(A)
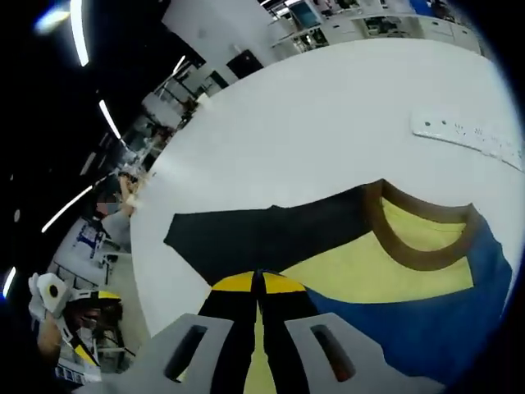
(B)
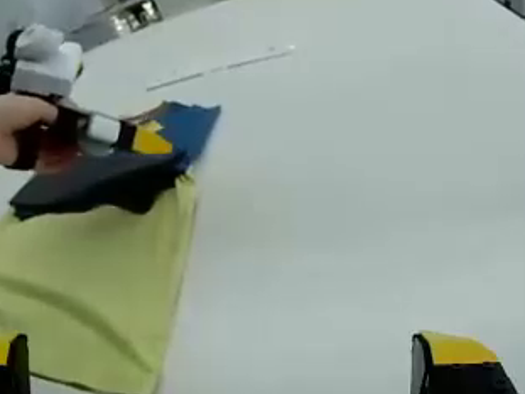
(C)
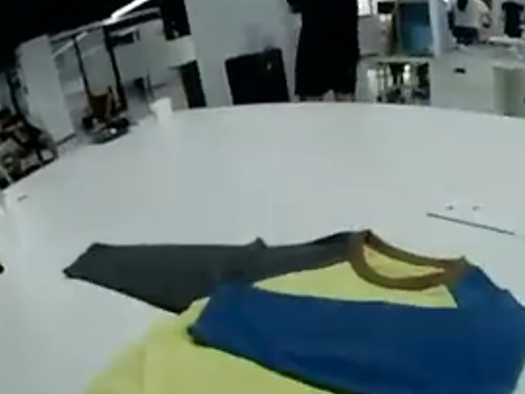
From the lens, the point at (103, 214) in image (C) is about 32.0 in away.
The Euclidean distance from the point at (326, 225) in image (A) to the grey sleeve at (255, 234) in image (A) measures 4.0 in.
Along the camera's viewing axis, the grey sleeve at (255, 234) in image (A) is 9.4 in out.
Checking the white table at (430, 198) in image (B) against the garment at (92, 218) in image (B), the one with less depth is the white table.
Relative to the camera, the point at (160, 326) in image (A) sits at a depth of 10.1 in.
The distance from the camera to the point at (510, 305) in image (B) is 7.4 in.
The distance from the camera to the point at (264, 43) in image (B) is 25.1 in.
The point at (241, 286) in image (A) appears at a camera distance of 3.6 in.
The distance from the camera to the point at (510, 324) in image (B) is 7.0 in.
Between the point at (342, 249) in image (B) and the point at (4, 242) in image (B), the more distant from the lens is the point at (4, 242) in image (B).
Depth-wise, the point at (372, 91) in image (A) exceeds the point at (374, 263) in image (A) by 4.1 in.
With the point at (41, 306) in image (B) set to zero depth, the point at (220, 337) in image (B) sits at -2.5 in.
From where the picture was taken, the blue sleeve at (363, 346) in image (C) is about 12.9 in away.
